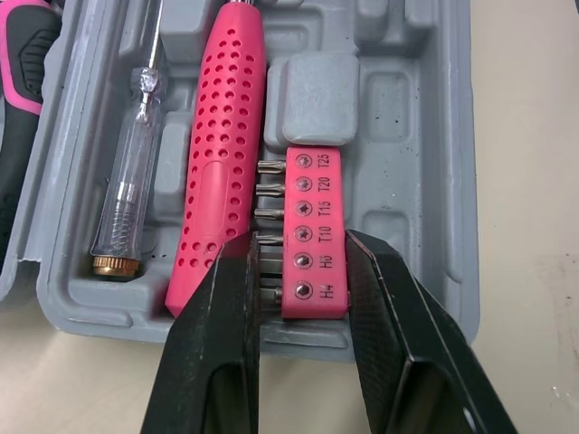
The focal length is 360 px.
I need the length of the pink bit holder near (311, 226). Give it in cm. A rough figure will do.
Around 5 cm
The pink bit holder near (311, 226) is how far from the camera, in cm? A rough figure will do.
Around 10 cm
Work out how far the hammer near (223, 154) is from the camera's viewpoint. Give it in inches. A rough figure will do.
Around 4 in
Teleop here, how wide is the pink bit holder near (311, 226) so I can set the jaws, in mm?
Around 16 mm
